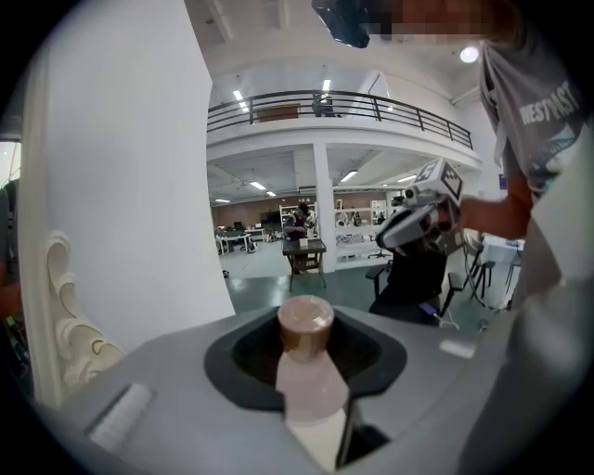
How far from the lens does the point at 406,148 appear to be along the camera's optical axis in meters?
2.156

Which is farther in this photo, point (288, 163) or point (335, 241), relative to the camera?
point (288, 163)

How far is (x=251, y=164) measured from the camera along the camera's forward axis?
3168 mm

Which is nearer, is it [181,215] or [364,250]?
[181,215]

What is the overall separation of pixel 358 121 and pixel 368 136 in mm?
340

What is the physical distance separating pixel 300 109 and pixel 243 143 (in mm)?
1387

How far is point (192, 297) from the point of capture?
1.387 feet

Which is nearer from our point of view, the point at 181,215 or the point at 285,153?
the point at 181,215

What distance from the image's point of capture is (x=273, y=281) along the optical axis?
94.19 inches

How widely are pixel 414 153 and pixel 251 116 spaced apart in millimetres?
3507

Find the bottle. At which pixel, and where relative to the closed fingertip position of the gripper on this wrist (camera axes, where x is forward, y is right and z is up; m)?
(307, 333), offset (-0.034, -0.003, -0.005)

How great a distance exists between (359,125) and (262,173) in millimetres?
2881

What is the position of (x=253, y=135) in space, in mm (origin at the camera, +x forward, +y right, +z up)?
(2076, -790, 1802)

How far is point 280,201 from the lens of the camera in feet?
15.460

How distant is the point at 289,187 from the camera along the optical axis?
15.198 feet

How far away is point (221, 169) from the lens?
301.3 cm

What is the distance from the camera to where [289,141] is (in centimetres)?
211.4

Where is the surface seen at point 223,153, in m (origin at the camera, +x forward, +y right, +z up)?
(2.129, -1.369, 1.539)
